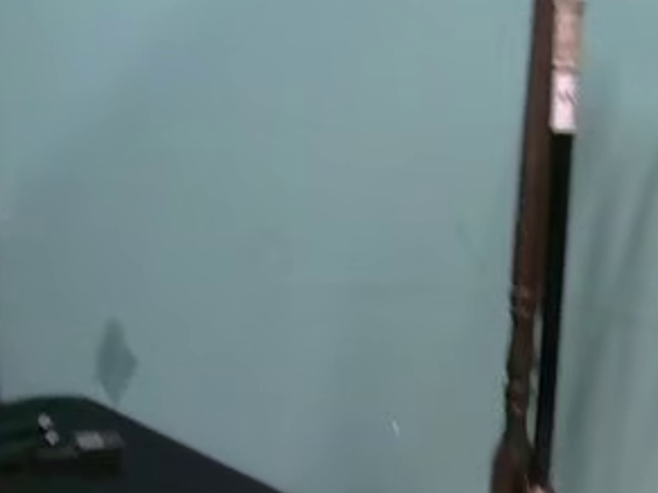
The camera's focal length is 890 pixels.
**Question:** From where the camera stands, is the surface at column 16, row 37 or the surface at column 247, row 324 closer?
**Answer:** the surface at column 247, row 324

**Question:** What distance is the surface at column 656, row 331 from the camera at (centimeters)?
**Answer:** 40.8 cm

**Question:** Under 79 cm from the camera, the surface at column 500, row 62?
**Answer:** yes

**Question:** Which is the far one, the surface at column 68, row 462 or the surface at column 347, row 78?
**Answer:** the surface at column 347, row 78

